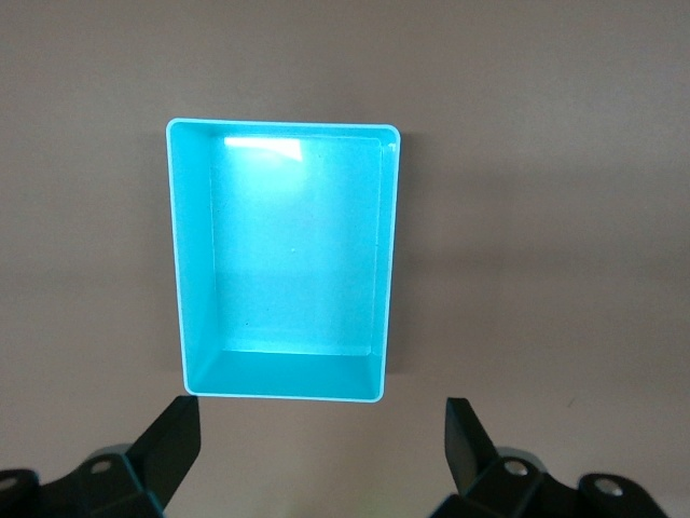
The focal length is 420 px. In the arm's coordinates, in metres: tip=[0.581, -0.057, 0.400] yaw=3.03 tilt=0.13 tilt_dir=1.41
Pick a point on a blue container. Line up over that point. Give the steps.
Blue container: at (284, 205)
Going straight down, the gripper lands at: (342, 243)
Offset right in the image ~ -0.075 m
Offset up in the image ~ 0.052 m
Image right, in the arm's axes = (cos(yaw), sin(yaw)) = (cos(3.03), sin(3.03)) = (-0.994, 0.111)
Image up, in the arm's axes = (-sin(yaw), cos(yaw)) = (-0.111, -0.994)
Move = offset right * image right + offset up * image up = -0.075 * (-0.994, 0.111) + 0.052 * (-0.111, -0.994) = (0.069, -0.060) m
New position = tip + move = (0.581, -0.057) + (0.069, -0.060) = (0.650, -0.117) m
Length of the move = sqrt(0.069**2 + (-0.060)**2) = 0.091 m
Already lined up (within 0.02 m)? 0.091 >= 0.02, so no
